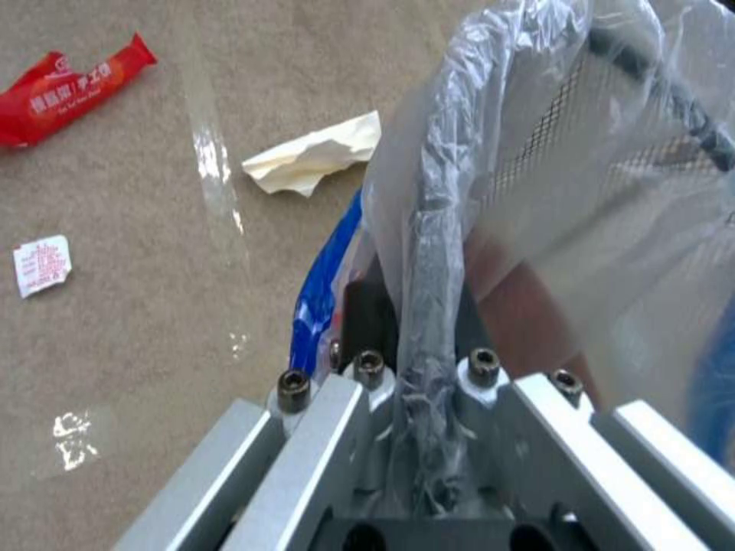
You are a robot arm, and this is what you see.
Operator: how about the spot at (306,239), is it farther than 0.2m from the camera
Write 1 for yes and 0 for no.
Robot: 1
Operator: how about the spot at (701,373), is it farther than 0.087m from the camera
Write 1 for yes and 0 for no.
Robot: 1
Operator: how about the spot at (133,76), is it farther than 0.29m from the camera
Write 1 for yes and 0 for no.
Robot: 1
Operator: how about the spot at (86,43), is it farther than 1m from the camera
Write 1 for yes and 0 for no.
Robot: 0
Operator: how about the spot at (205,175), is it farther than 0.4m from the camera
Write 1 for yes and 0 for no.
Robot: 1
